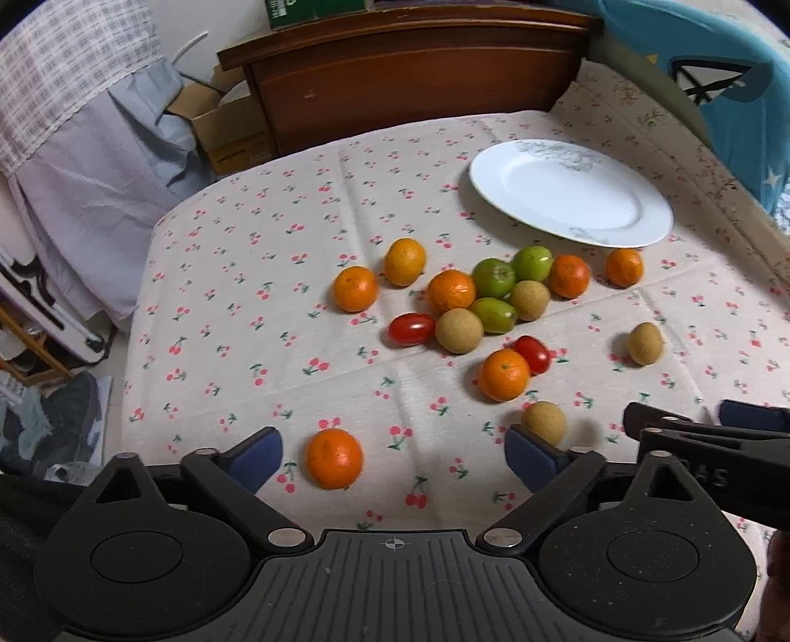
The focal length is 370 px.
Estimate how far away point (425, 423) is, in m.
0.210
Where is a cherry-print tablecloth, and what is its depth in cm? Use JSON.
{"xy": [247, 306], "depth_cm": 27.9}
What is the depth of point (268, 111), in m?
0.388
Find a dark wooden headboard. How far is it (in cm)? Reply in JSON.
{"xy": [405, 74], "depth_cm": 37.3}
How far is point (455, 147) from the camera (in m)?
0.378
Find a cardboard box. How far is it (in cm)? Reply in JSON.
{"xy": [222, 129], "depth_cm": 49.0}
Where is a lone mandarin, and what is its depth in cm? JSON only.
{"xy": [334, 464], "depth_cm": 18.0}
